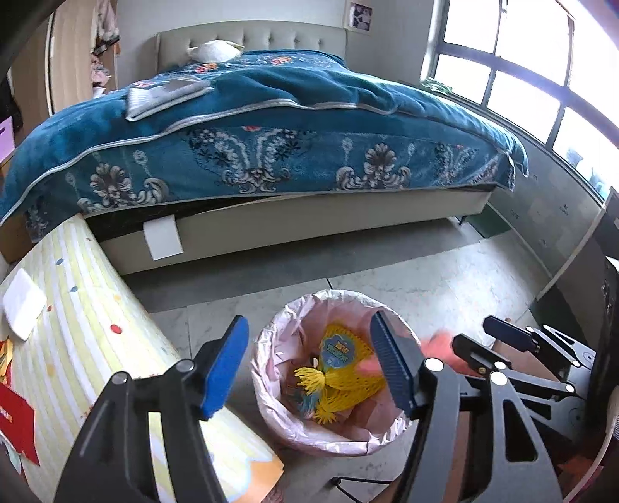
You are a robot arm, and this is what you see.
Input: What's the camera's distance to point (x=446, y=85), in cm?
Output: 138.7 cm
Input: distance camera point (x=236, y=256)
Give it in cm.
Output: 77.0 cm
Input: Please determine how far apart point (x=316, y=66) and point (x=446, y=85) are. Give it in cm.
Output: 114.2 cm
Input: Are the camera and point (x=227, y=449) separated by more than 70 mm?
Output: yes
